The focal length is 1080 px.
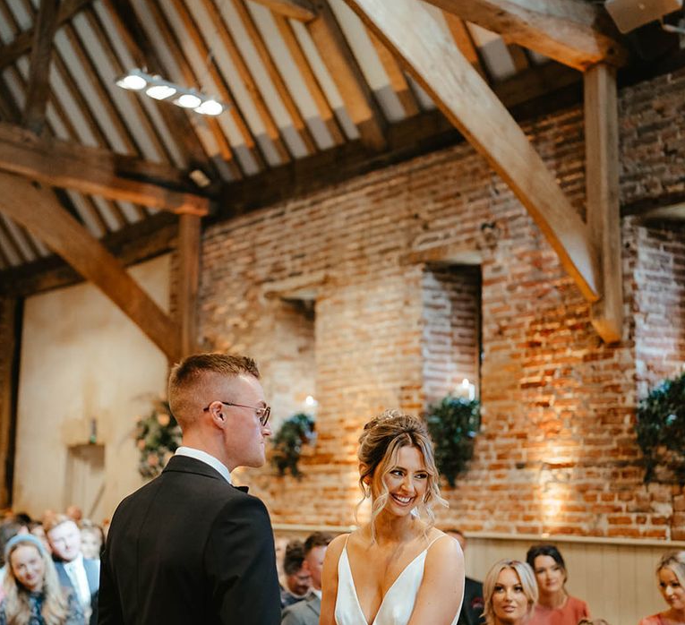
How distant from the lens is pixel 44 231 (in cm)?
1005

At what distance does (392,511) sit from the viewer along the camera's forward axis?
2732mm

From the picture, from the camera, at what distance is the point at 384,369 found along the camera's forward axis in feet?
29.1

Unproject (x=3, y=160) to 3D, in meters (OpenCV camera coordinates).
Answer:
(-2.93, -1.31, 9.33)

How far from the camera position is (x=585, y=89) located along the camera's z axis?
731cm

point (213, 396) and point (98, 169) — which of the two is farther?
point (98, 169)

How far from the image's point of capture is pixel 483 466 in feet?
26.2

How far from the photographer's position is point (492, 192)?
8.16 meters

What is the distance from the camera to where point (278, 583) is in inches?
86.3

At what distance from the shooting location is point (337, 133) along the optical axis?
9.45m

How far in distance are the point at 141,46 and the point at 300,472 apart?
421 cm

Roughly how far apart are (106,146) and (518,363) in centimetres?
563

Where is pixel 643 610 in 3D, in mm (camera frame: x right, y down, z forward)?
(1865, 1846, 6704)

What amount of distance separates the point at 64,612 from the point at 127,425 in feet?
21.9

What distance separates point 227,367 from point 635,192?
17.6ft

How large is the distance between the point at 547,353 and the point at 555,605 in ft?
7.61

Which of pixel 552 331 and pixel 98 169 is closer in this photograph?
pixel 552 331

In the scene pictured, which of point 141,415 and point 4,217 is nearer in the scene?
point 141,415

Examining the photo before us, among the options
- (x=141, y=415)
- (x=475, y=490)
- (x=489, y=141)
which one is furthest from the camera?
(x=141, y=415)

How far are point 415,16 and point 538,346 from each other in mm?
2581

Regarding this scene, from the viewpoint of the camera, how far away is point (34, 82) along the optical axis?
9671 mm

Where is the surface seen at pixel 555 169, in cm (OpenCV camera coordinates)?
(151, -101, 767)

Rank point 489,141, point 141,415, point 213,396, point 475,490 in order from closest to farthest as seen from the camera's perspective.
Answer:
point 213,396 → point 489,141 → point 475,490 → point 141,415
